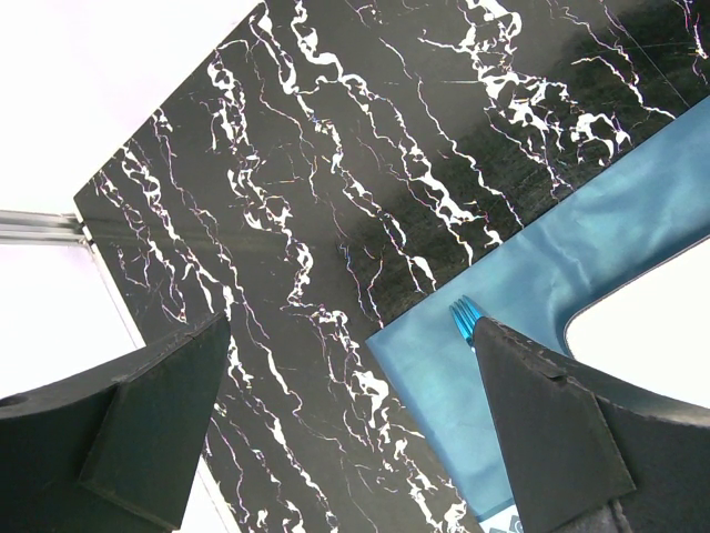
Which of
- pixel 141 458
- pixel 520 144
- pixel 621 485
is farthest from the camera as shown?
pixel 520 144

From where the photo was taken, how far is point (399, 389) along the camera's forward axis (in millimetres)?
421

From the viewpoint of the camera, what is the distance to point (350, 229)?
0.437m

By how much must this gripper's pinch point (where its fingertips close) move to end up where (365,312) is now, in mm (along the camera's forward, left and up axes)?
(284, -11, -23)

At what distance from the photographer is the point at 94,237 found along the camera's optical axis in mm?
565

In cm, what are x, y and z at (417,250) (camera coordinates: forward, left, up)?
(41.3, -5.8, 1.9)

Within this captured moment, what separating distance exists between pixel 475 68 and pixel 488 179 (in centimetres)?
10.2

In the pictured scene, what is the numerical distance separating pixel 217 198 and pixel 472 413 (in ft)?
1.160

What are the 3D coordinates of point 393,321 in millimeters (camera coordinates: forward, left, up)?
(420, -36, -49)

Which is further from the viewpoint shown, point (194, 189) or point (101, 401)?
point (194, 189)

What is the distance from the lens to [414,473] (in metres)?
0.419

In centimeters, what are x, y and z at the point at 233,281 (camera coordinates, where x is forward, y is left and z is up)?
(48.8, 13.9, -1.2)

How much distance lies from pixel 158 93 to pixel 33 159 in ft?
0.513

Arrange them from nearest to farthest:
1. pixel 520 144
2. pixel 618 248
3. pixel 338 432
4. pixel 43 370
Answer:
pixel 618 248 → pixel 520 144 → pixel 338 432 → pixel 43 370

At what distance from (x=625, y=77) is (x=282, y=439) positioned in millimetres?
471

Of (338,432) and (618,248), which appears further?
(338,432)

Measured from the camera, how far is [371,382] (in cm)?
43.3

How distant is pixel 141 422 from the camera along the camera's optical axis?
90 millimetres

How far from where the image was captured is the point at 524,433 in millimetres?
108

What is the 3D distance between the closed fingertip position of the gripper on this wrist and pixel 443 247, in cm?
27.1

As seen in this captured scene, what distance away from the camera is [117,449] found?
81 mm

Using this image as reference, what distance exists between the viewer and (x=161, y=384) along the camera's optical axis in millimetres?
99

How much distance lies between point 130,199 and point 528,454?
56.1 cm

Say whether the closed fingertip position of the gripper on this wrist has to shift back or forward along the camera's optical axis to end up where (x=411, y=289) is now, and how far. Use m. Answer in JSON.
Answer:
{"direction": "forward", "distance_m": 0.267}

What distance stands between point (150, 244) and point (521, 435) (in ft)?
1.707

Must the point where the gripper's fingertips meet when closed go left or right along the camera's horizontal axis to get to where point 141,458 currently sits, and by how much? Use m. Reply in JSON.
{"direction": "left", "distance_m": 0.044}

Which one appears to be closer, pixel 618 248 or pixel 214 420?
pixel 618 248
